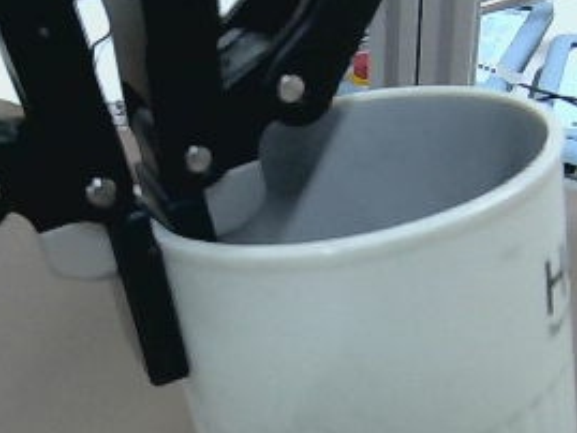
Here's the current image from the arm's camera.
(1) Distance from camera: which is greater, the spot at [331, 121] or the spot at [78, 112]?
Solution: spot at [331, 121]
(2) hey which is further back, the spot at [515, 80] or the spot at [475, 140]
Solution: spot at [515, 80]
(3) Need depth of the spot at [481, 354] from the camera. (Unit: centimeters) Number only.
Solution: 17.9
